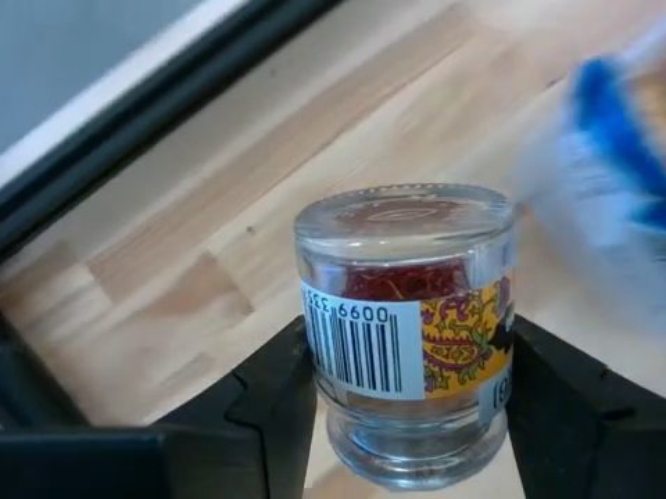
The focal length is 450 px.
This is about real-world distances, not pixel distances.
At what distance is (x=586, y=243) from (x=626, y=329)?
0.165 feet

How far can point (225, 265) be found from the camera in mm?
229

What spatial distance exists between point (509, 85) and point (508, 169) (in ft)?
0.14

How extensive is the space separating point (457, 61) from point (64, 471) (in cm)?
23.1

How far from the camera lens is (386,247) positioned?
0.234 feet

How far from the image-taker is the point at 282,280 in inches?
8.96

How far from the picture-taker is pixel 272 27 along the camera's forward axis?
0.21 meters

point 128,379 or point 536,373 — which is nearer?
point 536,373

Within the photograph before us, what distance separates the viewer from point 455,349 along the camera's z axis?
0.243 ft

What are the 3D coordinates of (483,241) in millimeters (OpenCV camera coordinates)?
(24, -1, 72)

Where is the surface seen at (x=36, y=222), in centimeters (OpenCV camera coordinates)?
(-14.2, -1.3, 22.4)

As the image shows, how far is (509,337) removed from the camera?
0.08 metres

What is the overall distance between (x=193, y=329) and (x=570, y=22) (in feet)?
0.80

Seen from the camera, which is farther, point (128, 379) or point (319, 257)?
point (128, 379)

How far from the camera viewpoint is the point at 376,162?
0.735 ft

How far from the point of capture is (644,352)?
0.22 m
